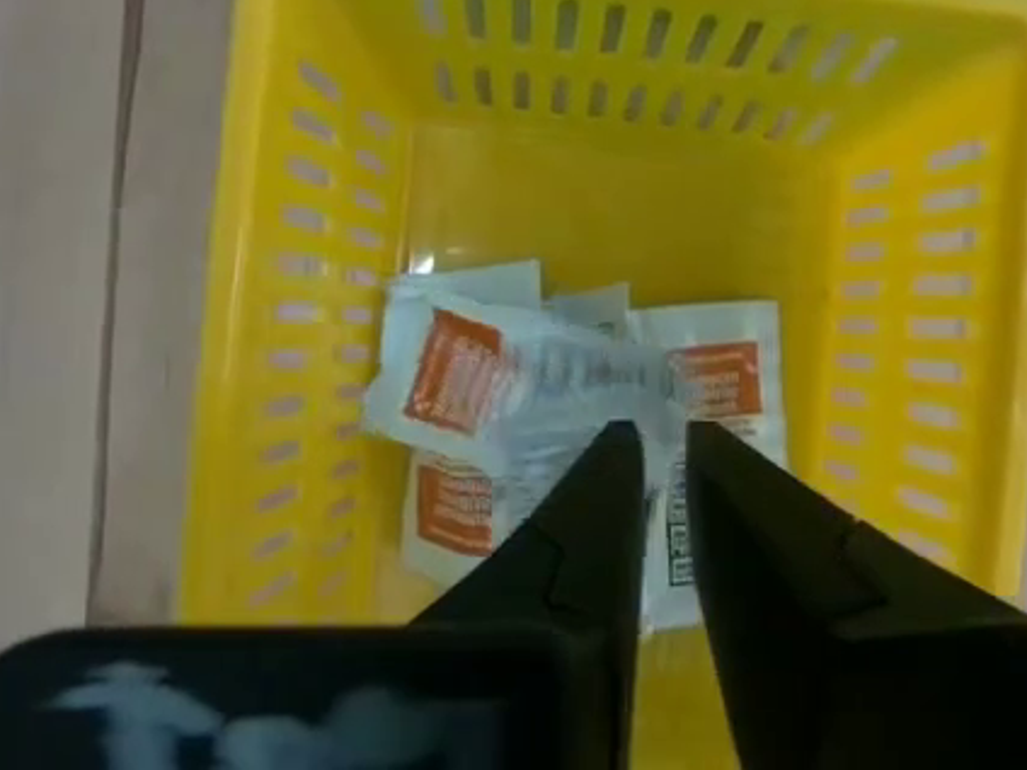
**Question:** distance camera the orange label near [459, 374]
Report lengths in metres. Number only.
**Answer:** 0.143

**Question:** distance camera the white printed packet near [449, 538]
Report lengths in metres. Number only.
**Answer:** 0.146

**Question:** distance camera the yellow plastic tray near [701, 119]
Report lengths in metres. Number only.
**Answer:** 0.148

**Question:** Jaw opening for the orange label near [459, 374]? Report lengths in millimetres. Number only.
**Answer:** 15

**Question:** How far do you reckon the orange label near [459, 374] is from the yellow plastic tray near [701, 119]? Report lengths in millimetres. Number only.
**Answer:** 65

